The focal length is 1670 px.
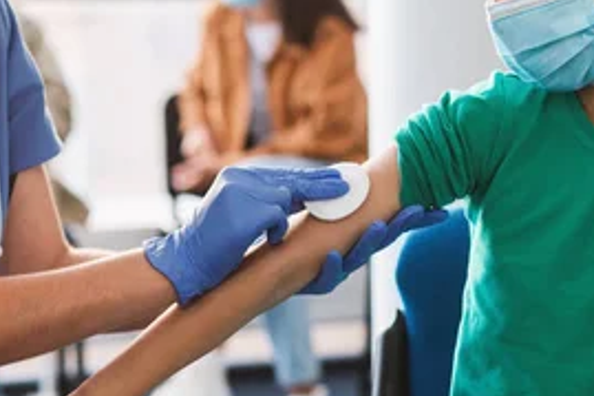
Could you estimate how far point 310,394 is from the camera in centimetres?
418

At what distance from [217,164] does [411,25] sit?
2.03 m

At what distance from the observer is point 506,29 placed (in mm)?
1504

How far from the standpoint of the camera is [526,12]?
149 centimetres

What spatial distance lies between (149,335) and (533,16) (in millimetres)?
451

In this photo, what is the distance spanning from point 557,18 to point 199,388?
2.80m

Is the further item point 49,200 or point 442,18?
point 442,18

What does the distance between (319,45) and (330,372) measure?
3.82 ft

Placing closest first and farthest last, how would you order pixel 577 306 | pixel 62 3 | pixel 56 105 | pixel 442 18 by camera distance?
pixel 577 306 < pixel 442 18 < pixel 56 105 < pixel 62 3

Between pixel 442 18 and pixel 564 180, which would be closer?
pixel 564 180

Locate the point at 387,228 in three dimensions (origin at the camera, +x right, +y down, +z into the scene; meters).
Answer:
(0.08, 0.03, 1.55)

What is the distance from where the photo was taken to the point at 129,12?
4.92 m

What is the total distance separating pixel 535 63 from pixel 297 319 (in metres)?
2.73

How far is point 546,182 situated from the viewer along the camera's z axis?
4.96 feet

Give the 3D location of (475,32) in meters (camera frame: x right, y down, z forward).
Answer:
(0.24, -0.22, 2.22)

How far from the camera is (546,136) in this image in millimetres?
1533

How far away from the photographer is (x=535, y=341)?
149 cm

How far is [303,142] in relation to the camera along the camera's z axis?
427 centimetres

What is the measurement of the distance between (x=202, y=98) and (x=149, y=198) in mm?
682

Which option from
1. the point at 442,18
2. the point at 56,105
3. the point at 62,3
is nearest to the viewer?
the point at 442,18

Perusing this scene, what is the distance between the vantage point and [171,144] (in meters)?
4.40

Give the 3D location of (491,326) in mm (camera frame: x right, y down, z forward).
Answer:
(175, 115, 1511)

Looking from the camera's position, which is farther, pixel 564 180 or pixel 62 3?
pixel 62 3
